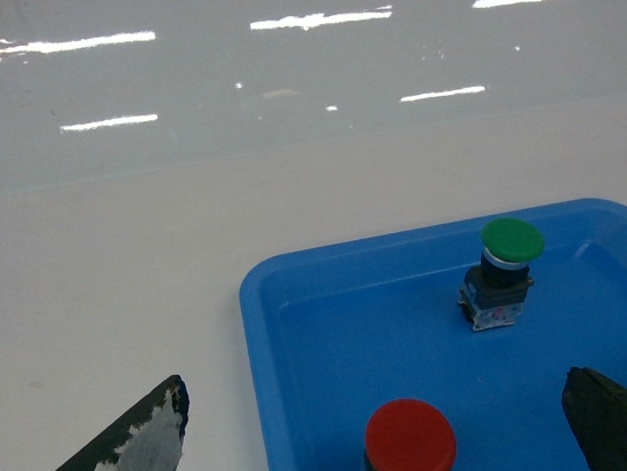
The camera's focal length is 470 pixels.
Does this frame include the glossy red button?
Yes
